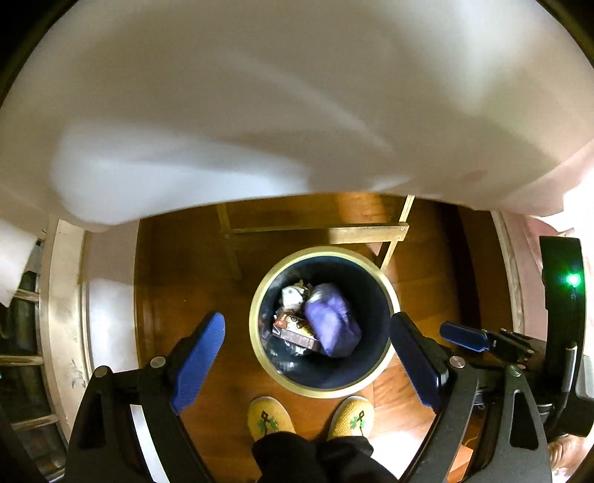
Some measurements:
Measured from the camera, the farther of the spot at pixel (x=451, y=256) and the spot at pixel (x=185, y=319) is the spot at pixel (x=451, y=256).
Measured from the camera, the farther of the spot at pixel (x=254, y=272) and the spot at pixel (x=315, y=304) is the spot at pixel (x=254, y=272).
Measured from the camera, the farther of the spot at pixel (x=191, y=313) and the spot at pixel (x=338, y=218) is the spot at pixel (x=338, y=218).
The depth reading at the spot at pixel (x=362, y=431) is 18 inches.
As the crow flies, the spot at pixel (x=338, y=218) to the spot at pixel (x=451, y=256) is 16 inches.
